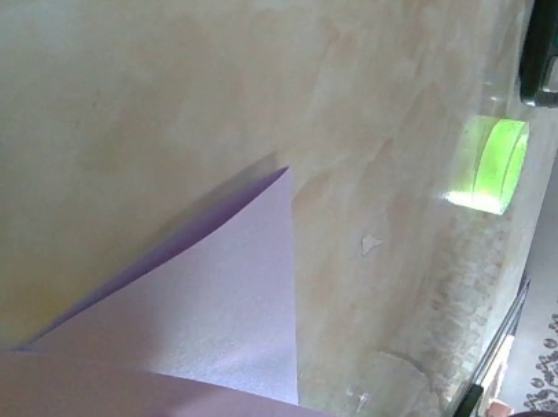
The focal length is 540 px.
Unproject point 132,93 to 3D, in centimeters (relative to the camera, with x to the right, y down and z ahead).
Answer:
(-1.9, -1.5, 7.2)

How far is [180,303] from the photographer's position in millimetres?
91

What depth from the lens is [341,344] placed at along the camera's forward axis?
0.165 metres

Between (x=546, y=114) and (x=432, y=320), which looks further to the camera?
(x=546, y=114)

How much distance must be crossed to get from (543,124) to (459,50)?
25.2cm

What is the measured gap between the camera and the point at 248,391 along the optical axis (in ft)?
0.386

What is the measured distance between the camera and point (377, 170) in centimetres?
15.3

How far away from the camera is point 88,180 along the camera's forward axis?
6.9 centimetres

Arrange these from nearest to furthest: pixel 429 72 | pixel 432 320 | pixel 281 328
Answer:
1. pixel 281 328
2. pixel 429 72
3. pixel 432 320

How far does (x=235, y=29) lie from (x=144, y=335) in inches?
2.00

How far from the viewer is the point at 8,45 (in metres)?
0.056

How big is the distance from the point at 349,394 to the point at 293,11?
0.437 ft

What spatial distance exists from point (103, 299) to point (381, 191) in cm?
10.1

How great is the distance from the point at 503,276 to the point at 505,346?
211 mm

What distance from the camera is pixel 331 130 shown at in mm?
124

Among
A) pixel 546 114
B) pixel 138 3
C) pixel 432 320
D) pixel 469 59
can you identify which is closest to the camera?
pixel 138 3

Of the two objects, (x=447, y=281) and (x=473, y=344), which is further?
(x=473, y=344)

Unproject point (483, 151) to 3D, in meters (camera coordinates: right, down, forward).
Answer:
(0.095, -0.026, 0.259)

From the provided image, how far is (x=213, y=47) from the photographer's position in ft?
0.274

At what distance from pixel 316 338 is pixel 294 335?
0.057 feet

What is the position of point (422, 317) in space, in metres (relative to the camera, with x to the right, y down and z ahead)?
(0.065, 0.050, 0.246)

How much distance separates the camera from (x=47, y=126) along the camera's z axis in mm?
62

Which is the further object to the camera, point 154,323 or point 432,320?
point 432,320
